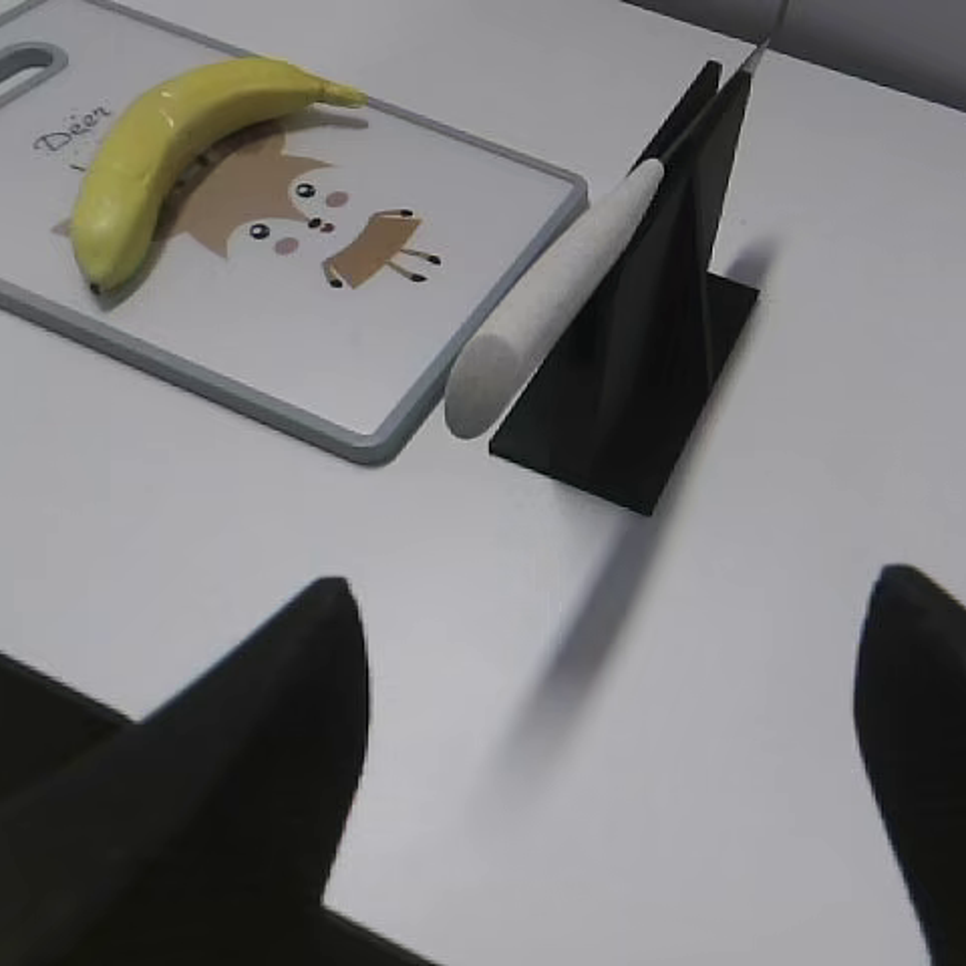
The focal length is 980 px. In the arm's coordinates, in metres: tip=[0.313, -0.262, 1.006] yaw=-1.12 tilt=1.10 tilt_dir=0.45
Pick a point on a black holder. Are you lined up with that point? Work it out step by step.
Black holder: at (610, 407)
Where the gripper would land if lowered vertically: below the picture
Offset right in the picture ≈ 0.003 m
Offset up in the picture ≈ 0.206 m
Picture right, in the arm's axes = (cos(yaw), sin(yaw)) = (cos(-1.12), sin(-1.12)) = (0.436, -0.900)
Picture up, in the arm's axes = (-sin(yaw), cos(yaw)) = (0.900, 0.436)
Move = offset right · picture right + offset up · picture up = 0.003 · (0.436, -0.900) + 0.206 · (0.900, 0.436) = (0.187, 0.087) m
New position = tip + move = (0.313, -0.262) + (0.187, 0.087) = (0.500, -0.175) m
Distance to move = √(0.187² + 0.087²) = 0.206 m
Lined up (within 0.02 m)? 0.206 ≥ 0.02, so no
